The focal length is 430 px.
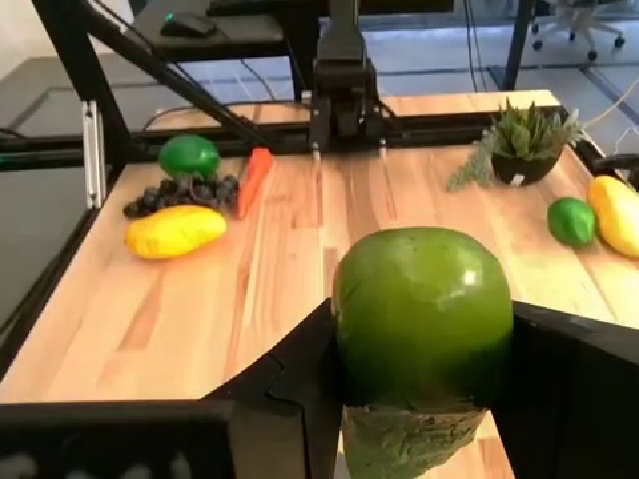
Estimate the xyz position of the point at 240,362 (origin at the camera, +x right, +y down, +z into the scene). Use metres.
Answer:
(-0.077, 0.122, 0.439)

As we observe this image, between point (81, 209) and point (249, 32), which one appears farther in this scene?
point (249, 32)

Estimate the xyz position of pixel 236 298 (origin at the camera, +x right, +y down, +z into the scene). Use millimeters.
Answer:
(-92, 67, 500)

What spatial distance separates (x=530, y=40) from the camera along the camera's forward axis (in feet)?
10.13

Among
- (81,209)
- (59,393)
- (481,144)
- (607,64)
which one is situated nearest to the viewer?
(59,393)

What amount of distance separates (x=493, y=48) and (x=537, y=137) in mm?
3009

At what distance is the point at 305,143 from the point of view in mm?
701

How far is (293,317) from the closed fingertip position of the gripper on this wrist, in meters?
0.37

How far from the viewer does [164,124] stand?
794 mm

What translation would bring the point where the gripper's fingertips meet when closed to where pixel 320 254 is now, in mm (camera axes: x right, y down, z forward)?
(-20, 0, 430)

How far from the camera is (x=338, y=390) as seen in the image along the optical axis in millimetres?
85

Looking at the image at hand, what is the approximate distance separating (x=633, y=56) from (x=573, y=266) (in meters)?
3.43

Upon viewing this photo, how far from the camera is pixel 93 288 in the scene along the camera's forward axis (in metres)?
0.53

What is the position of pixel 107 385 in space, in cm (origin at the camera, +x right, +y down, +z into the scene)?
(-20.2, 14.0, 43.5)

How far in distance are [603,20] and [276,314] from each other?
395.2 centimetres

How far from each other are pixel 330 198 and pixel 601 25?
11.498ft

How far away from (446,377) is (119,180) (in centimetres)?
70.9

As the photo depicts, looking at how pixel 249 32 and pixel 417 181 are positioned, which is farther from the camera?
pixel 249 32

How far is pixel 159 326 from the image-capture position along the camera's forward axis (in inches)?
18.95

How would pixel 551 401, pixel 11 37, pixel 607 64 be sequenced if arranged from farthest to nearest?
pixel 11 37 → pixel 607 64 → pixel 551 401

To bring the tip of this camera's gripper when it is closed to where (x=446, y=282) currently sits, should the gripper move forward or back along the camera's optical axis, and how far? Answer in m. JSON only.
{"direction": "back", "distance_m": 0.031}

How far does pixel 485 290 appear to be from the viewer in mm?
77

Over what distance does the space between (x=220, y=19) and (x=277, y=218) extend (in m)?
0.68

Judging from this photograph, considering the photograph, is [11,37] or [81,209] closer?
[81,209]

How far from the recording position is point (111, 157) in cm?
71.4

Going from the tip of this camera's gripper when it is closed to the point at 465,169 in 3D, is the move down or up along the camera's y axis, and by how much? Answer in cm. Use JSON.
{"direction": "up", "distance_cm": 12.2}

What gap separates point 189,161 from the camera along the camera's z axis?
24.67 inches
